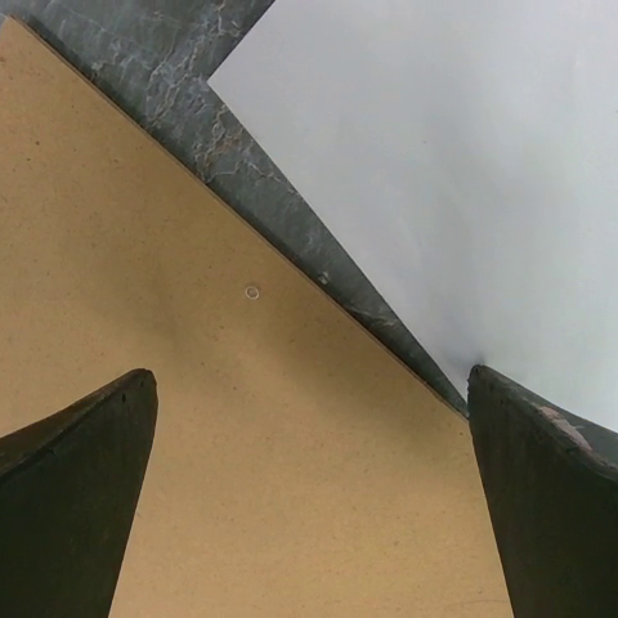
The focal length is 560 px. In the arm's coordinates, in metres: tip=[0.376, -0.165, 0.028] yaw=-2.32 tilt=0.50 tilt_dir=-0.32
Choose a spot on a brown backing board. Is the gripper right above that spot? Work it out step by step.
Brown backing board: pixel (74, 269)
Spot straight below the gripper: (318, 357)
Error right in the image ~ -0.072 m
Error up in the image ~ 0.023 m
Image right, in the arm's axes = (cos(yaw), sin(yaw)) = (cos(-2.32), sin(-2.32)) = (-0.681, -0.732)
Image up, in the arm's axes = (-sin(yaw), cos(yaw)) = (0.732, -0.681)
Move = error right * image right + error up * image up = -0.072 * (-0.681, -0.732) + 0.023 * (0.732, -0.681) = (0.066, 0.037) m
Goal = tip + move = (0.376, -0.165) + (0.066, 0.037) = (0.442, -0.128) m
Distance to move = sqrt(0.066**2 + 0.037**2) = 0.076 m
Lined up (within 0.02 m)? 0.076 >= 0.02, so no
